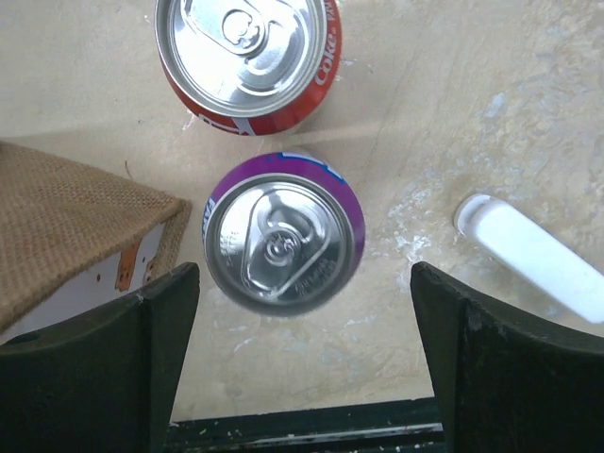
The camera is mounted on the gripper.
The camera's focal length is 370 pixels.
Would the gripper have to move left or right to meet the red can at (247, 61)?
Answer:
left
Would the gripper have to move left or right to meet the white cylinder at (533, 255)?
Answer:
right
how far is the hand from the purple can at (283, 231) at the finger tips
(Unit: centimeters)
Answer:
about 2.4 centimetres
